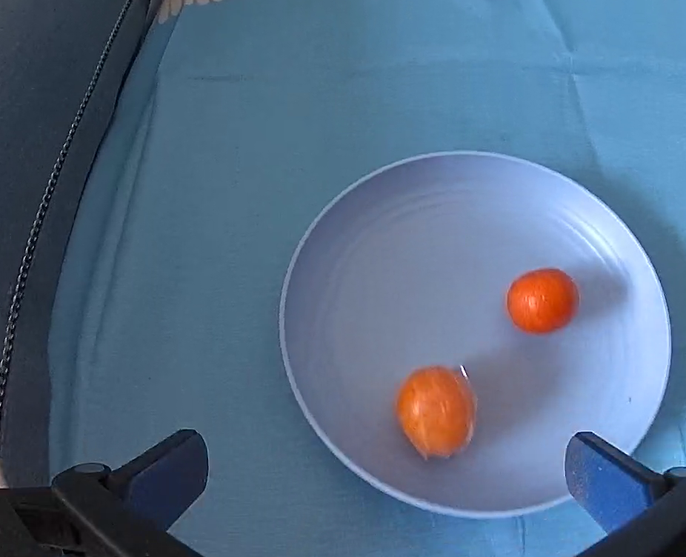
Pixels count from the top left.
depth of the blue cloth at 407,67
1: 18.3 cm 2: 37.4 cm

2

Tell me the distance from the camera to point 183,367.
1: 26.8 cm 2: 18.6 cm 3: 12.9 cm 4: 38.7 cm

1

Depth estimate for point 279,371, please.
1: 41.9 cm 2: 26.7 cm 3: 17.0 cm

2

